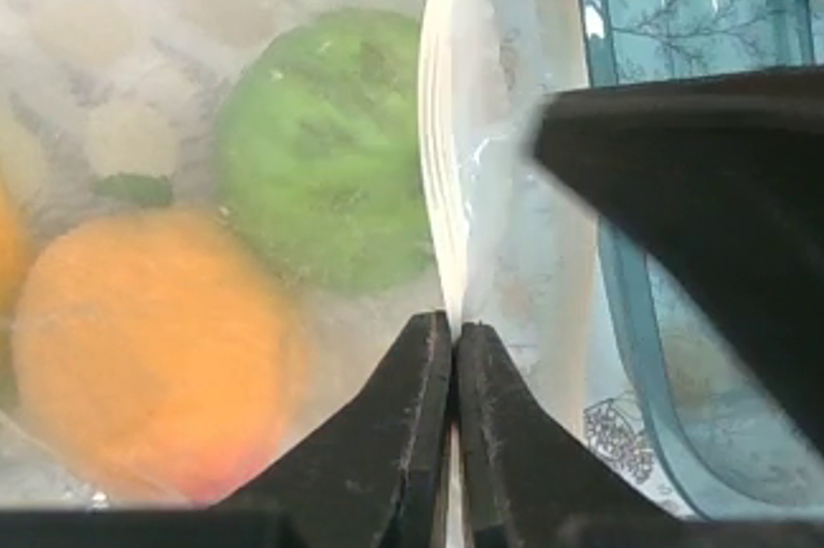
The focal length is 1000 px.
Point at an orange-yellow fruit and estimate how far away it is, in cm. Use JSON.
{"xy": [158, 341], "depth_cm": 23.7}
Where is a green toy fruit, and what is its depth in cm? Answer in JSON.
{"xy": [320, 191], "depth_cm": 24.0}
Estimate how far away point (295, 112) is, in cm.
24.0
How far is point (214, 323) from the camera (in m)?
0.240
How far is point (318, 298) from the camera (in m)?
0.254
